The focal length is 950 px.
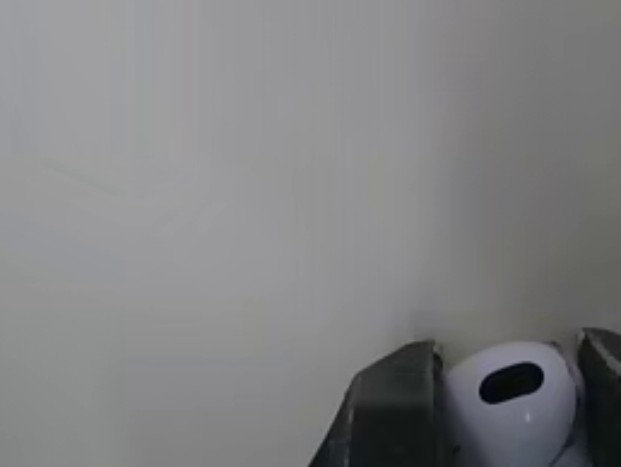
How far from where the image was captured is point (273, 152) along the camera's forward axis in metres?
0.103

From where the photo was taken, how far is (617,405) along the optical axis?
0.080 metres

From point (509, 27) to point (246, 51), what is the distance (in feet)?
0.089

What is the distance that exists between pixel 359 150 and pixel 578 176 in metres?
0.023

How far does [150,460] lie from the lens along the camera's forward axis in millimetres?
118

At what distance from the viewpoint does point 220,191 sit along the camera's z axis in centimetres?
10.5

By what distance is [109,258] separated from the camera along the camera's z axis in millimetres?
111

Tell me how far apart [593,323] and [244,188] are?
0.041 m

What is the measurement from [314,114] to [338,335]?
2.5 cm

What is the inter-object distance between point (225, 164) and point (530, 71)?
0.034m

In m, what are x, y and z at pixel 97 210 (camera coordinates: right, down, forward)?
(-0.024, -0.003, 0.110)

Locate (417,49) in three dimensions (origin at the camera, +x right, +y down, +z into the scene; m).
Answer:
(0.011, -0.019, 0.096)

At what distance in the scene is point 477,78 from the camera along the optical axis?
0.095 m

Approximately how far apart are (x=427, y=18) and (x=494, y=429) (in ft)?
0.136

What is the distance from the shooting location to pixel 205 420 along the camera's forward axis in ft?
0.376

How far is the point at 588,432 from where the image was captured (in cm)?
8.9

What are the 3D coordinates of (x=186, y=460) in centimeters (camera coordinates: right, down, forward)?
(-1.5, 2.8, 11.7)

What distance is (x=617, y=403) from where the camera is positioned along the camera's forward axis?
8.0 centimetres
